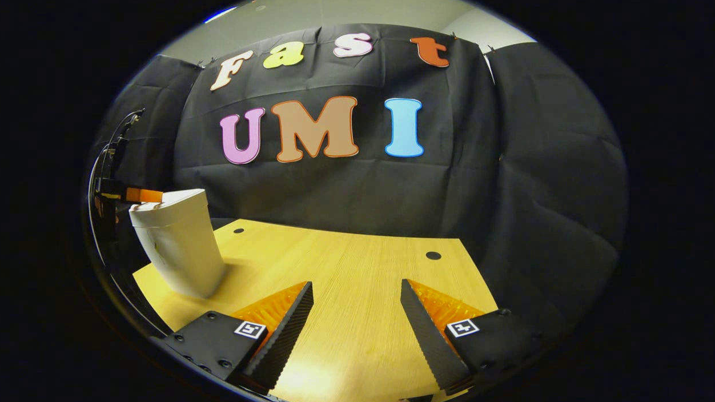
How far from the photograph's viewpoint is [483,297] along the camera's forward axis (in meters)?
0.34

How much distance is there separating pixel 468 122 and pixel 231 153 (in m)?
1.10

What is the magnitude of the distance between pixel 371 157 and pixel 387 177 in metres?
0.11

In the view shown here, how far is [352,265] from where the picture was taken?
0.52 meters

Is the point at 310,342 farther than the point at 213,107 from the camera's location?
No

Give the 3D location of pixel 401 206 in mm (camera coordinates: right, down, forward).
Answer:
(183, 25, 762)

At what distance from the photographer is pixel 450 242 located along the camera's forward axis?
0.66 m

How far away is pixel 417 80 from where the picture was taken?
2.005 ft

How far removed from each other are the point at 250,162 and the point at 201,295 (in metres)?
0.73

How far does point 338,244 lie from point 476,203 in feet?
2.00

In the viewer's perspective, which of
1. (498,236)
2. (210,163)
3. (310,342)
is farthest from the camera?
(210,163)

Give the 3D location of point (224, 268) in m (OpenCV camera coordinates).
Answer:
(-0.387, 0.213, 0.411)

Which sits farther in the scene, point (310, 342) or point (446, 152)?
point (446, 152)

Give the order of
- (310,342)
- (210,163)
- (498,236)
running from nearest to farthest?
(310,342), (498,236), (210,163)

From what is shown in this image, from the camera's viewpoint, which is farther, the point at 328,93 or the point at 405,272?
the point at 328,93

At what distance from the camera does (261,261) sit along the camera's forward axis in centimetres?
49.2

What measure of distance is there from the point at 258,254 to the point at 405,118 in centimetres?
77.5

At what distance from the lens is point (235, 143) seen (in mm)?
763

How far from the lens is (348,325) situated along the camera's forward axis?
289mm

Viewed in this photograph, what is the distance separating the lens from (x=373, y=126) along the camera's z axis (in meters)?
0.70

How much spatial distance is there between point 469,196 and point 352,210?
514mm

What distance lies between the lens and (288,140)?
76.6cm

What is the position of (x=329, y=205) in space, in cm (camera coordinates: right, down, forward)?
(-12.2, 1.9, 81.7)
